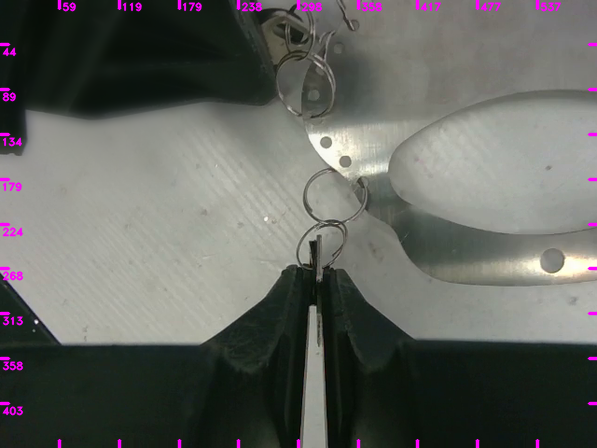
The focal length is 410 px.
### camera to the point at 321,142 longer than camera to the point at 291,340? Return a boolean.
true

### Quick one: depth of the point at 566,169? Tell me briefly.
Depth: 154 millimetres.

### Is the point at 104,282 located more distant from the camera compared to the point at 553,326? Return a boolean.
true

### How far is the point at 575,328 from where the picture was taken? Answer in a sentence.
It's 162 millimetres away.

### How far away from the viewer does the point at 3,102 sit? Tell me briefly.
Looks like 92 millimetres.

